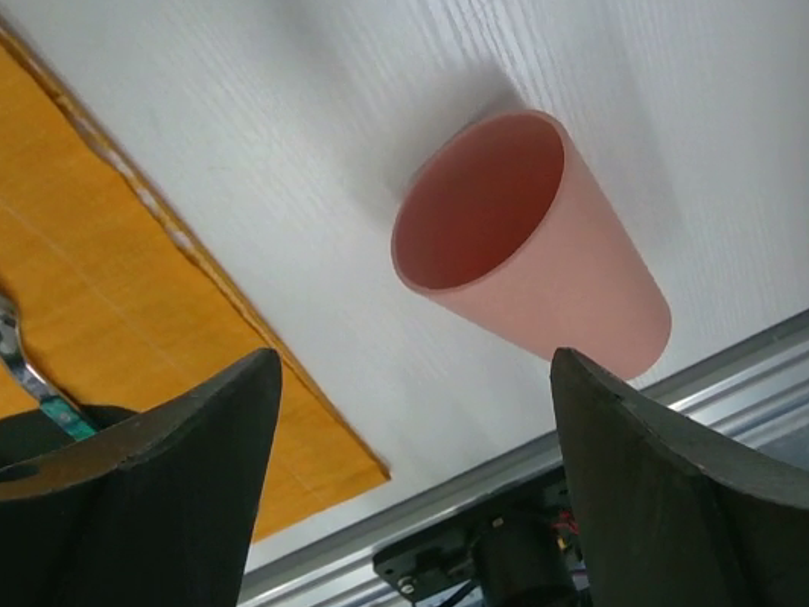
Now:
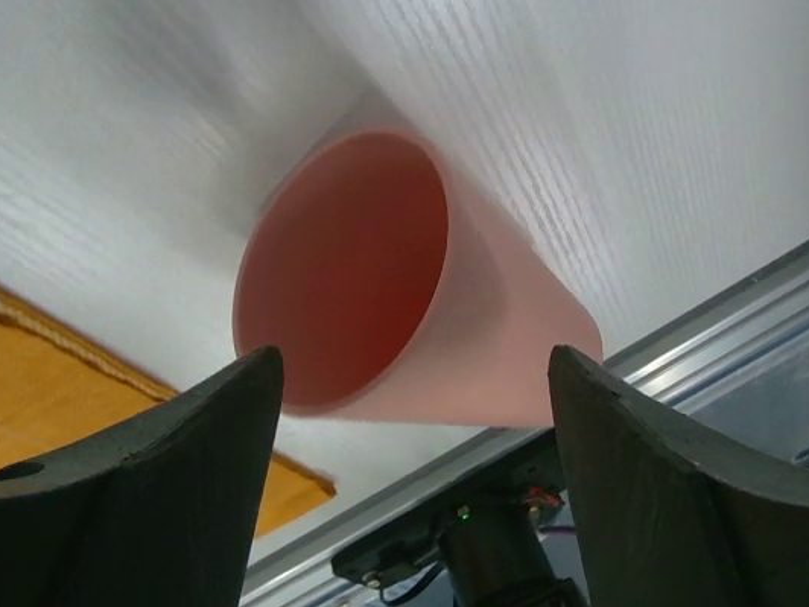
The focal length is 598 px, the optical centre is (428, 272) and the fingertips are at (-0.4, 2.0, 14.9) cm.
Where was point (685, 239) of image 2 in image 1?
[705, 281]
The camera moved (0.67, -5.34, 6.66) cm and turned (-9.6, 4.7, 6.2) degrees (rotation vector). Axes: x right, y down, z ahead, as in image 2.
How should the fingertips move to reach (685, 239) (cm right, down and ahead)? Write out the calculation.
Match in image 1: (705, 281)
Lens distortion: small
Without the rotation = (705, 281) rotated by (9.6, -4.7, -6.2) degrees = (645, 155)
Disparity in y = 155 − 239 = -84 px
Pixels from centre = 155 − 272 = -117 px
Depth = (focal length × move down − pixels from centre × move ahead) / disparity = (598 × (-5.34) − (-117) × 6.66) / (-84) = (-3193.32 − (-779.22)) / (-84) = -2414.1 / (-84) = 28.7 cm
Right of the camera = (x − centre x) × depth / focal length = (685 − 428) × 28.7 / 598 = 12.3 cm
Down from the camera = (y − centre y) × depth / focal length = (239 − 272) × 28.7 / 598 = -1.6 cm
Offset = (right, down, depth) − fingertips = (12.3, -1.6, 28.7) − (-0.4, 2.0, 14.9) = (12.7, -3.6, 13.8) cm
Between the fingers? no
